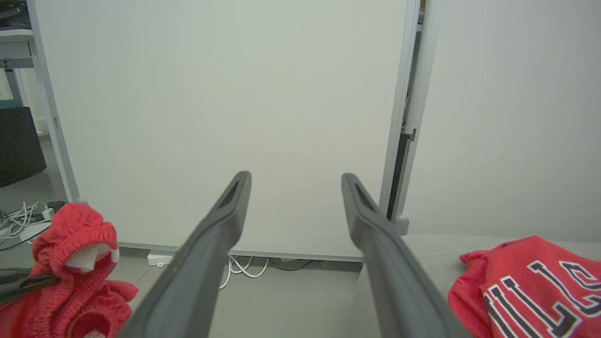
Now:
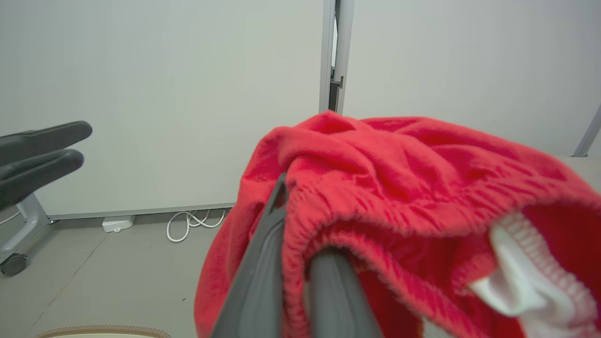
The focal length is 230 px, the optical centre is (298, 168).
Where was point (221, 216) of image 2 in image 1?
[264, 265]
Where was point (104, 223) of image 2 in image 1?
[149, 256]
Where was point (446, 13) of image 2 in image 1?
[541, 65]
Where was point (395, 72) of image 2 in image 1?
[477, 125]
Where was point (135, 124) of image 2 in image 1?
[196, 162]
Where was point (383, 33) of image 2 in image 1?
[466, 84]
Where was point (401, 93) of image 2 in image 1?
[484, 149]
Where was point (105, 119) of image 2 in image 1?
[169, 155]
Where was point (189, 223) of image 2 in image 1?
[231, 269]
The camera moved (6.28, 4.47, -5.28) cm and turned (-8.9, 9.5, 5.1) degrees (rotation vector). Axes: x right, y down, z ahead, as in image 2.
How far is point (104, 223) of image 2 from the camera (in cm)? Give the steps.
Same point in image 1: (149, 256)
Lens distortion: small
With the camera's turn undone = (149, 256) rotated by (8.9, -9.5, -5.1) degrees = (106, 241)
Disparity in y = 241 - 223 = 18 px
Pixels from centre = 241 - 168 = 73 px
Depth = (focal length * move down - pixels from centre * move ahead) / disparity = (230 * 4.47 - 73 * (-5.28)) / 18 = (1028.1 - (-385.44)) / 18 = 1413.54 / 18 = 78.5 cm
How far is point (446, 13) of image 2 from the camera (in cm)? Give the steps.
Same point in image 1: (541, 65)
Lens distortion: too large to triangulate
Depth by eye ≈ 61.1 cm
